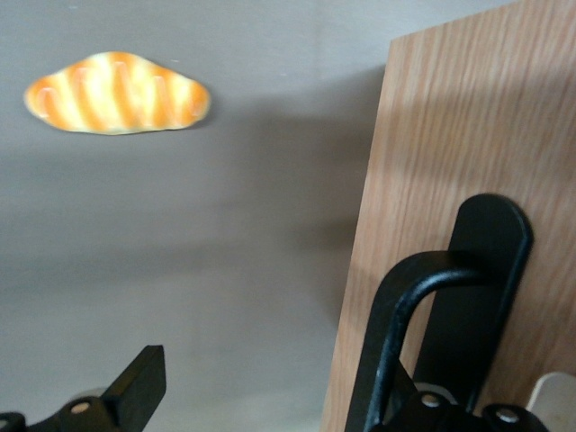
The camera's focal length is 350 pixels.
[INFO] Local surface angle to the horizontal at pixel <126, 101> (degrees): 9°
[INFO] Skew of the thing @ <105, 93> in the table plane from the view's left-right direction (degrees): 2°
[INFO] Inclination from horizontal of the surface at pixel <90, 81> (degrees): 13°
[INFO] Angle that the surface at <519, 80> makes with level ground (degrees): 88°
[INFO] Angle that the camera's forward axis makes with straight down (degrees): 23°
